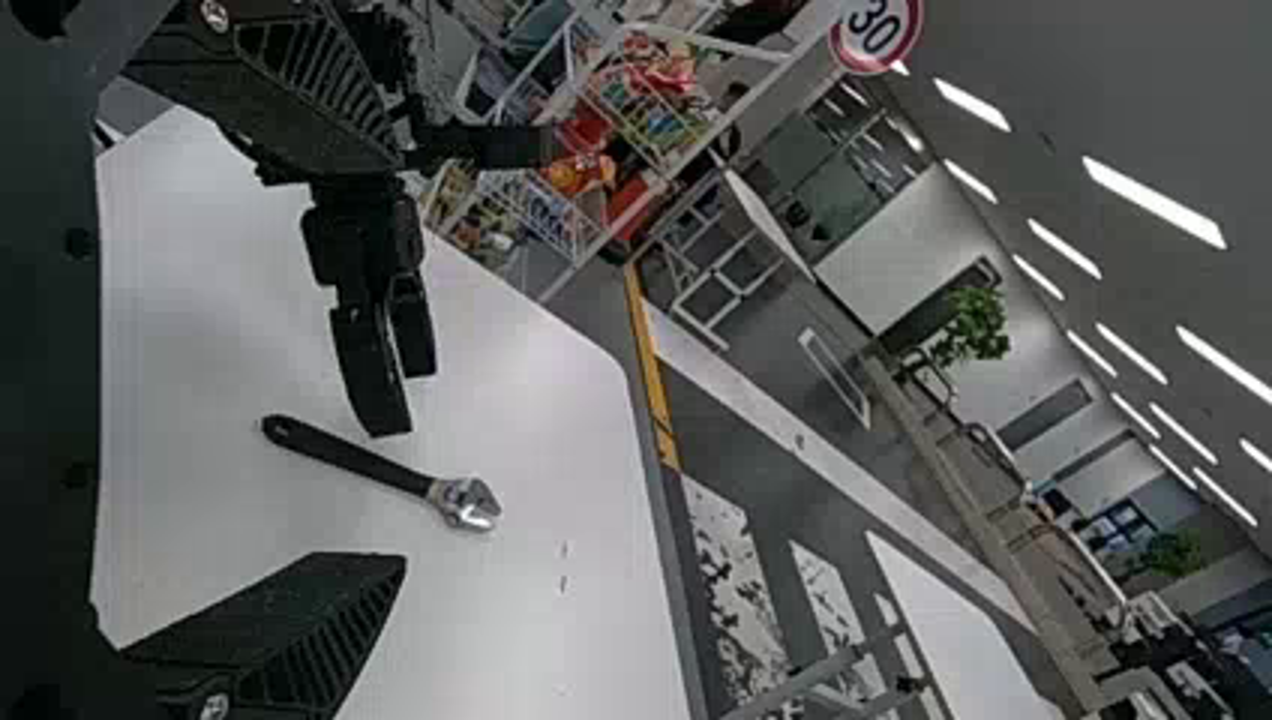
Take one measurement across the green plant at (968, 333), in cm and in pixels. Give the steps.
Actual span ≈ 81.2 cm
Edges: (961, 288), (972, 359)
Span in pixels = √((972 − 961)² + (359 − 288)²) = 72 px
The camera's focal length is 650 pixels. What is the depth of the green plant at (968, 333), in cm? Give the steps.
Depth = focal length × actual span ÷ span in pixels = 650 × 81.2 ÷ 72 = 733.1 cm
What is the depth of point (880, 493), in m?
4.583
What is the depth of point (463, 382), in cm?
65.4
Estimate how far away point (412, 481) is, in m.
0.504
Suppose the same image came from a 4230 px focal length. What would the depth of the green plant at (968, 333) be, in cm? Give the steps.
Depth = focal length × actual span ÷ span in pixels = 4230 × 81.2 ÷ 72 = 4770.5 cm
